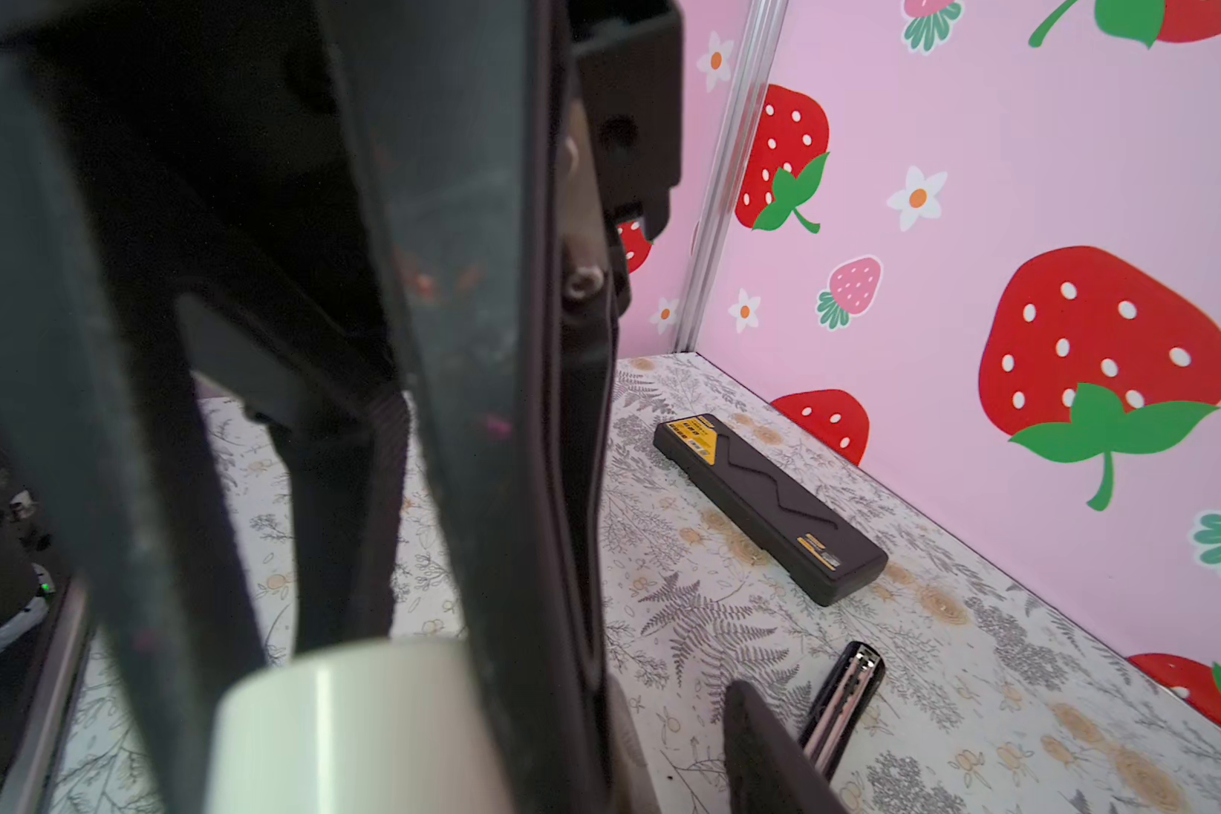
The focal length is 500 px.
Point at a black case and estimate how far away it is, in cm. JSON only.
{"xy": [832, 559], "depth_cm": 43.1}
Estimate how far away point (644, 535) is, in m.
0.456
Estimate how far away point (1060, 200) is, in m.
0.462
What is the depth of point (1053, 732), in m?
0.359
